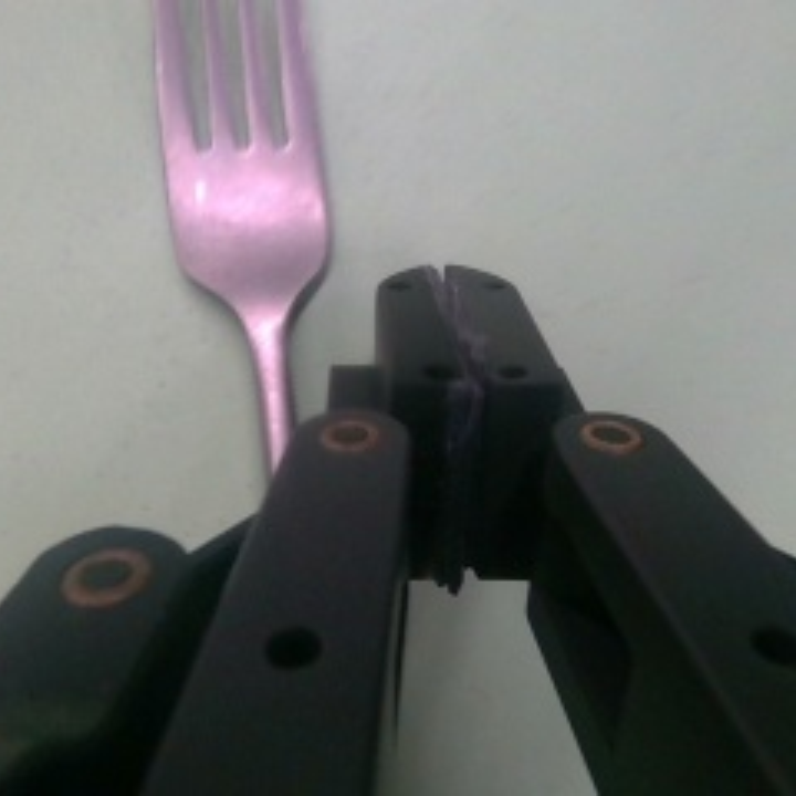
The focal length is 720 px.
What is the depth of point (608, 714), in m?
0.070
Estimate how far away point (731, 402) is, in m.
0.126
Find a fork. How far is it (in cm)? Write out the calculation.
Pixel: (240, 200)
Endpoints: (174, 238), (329, 221)
Apparent size = √((329 − 174)² + (238 − 221)²) = 156 px
Physical size ≈ 2.4 cm
Depth = focal length × physical size ÷ apparent size = 720 × 2.4 ÷ 156 = 11.1 cm
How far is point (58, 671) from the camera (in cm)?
5.4
